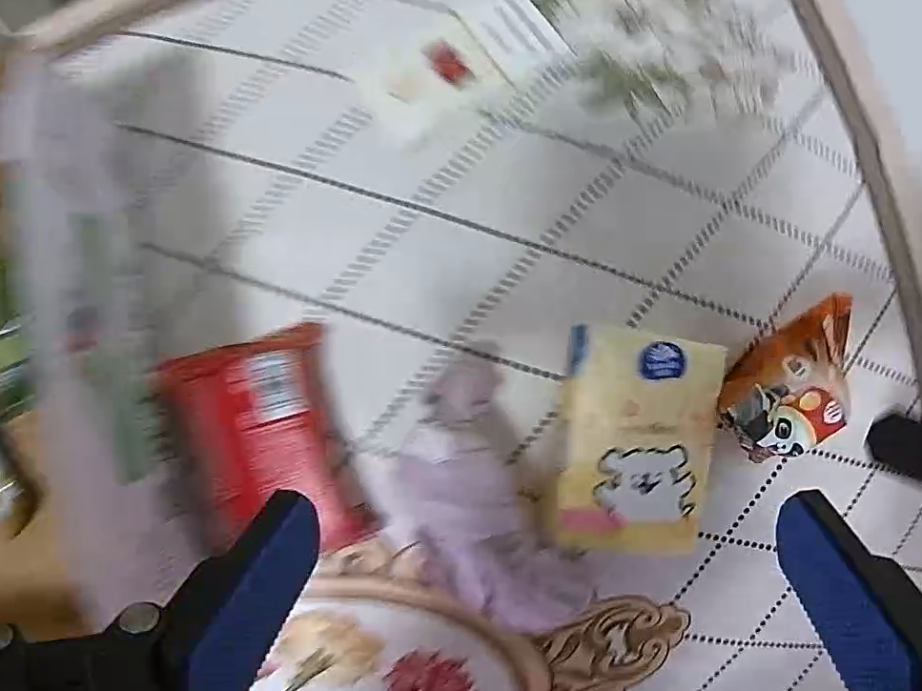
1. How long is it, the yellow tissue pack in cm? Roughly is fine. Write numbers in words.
Nine centimetres.
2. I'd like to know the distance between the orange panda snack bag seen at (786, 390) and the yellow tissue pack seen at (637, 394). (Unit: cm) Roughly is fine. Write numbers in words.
Seven centimetres.
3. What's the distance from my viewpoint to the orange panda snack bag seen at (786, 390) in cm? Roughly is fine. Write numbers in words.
Twenty-five centimetres.
